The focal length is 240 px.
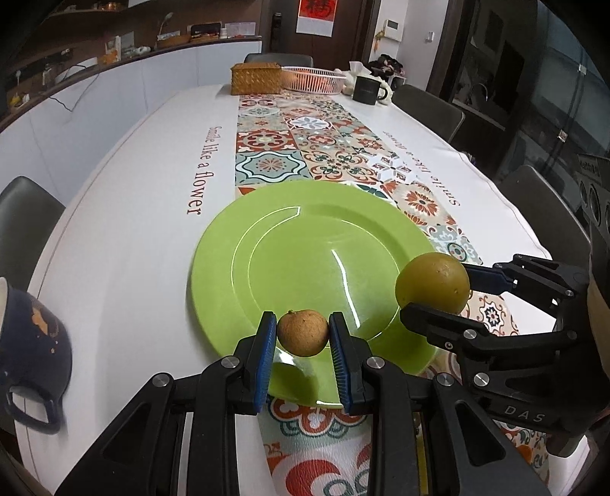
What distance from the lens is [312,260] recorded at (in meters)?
0.200

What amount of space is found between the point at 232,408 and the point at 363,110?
28.82 inches

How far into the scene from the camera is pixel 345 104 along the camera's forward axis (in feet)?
1.928

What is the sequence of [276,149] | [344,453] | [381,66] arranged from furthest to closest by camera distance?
[381,66]
[276,149]
[344,453]

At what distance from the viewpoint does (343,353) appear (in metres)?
0.084

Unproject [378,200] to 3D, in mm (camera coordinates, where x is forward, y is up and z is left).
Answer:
(240, 64, -83)

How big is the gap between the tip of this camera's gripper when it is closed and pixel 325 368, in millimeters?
38

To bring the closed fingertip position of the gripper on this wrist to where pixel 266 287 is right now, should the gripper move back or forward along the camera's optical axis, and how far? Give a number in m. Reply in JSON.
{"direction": "forward", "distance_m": 0.047}

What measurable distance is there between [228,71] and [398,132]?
145.7cm

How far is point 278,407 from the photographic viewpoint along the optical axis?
129 mm

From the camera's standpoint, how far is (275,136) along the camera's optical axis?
36.7cm

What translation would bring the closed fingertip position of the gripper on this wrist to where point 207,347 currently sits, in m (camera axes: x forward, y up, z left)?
(0.018, -0.027, 0.067)

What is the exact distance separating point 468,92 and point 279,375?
10.062ft

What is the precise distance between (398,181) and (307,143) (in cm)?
16.0

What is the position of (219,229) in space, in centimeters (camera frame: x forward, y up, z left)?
(19.0, 2.6, 7.1)

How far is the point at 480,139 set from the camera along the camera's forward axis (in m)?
1.632

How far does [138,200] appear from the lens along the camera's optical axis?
236mm

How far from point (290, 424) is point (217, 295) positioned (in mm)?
101

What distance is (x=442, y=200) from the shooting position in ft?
1.012

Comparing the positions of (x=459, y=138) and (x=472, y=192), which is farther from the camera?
(x=459, y=138)

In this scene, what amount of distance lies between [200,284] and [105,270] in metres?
0.124

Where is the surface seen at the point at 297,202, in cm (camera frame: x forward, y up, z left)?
(23.1, 5.7, 0.5)

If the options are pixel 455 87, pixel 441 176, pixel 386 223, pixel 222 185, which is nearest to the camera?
pixel 386 223

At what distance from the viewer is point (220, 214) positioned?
0.651ft

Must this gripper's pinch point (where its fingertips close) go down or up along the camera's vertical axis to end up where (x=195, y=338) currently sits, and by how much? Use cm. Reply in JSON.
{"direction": "down", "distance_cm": 2.2}

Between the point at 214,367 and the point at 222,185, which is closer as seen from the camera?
the point at 214,367

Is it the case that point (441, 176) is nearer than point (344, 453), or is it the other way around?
point (344, 453)
